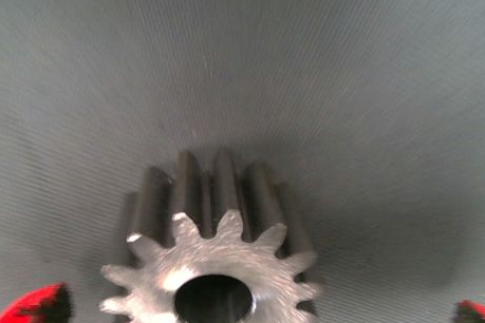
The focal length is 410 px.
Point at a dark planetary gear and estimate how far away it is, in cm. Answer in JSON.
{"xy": [210, 293], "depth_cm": 8.4}
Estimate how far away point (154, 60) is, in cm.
7.6
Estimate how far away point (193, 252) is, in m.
0.07
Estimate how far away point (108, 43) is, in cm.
7.4
